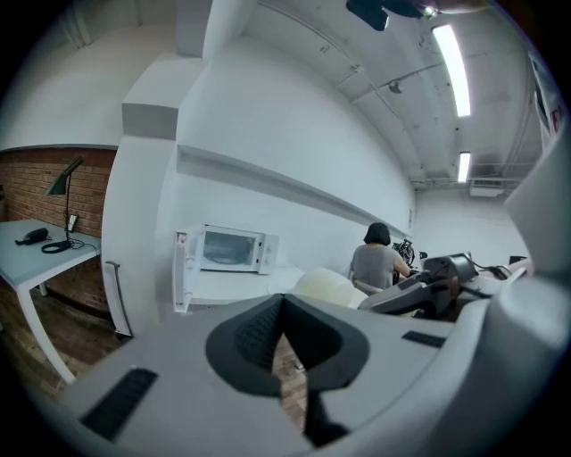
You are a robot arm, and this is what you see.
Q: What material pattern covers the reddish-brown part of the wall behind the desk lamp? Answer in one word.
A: Brick
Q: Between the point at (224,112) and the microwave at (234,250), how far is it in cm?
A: Approximately 100.7 centimeters
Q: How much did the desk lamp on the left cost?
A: The photo can't show what the lamp cost, so I can't tell.
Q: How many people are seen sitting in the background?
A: There is one person sitting in the background.
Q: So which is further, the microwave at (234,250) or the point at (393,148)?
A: The point at (393,148)
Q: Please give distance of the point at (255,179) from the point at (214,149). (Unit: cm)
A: Approximately 39.6 centimeters
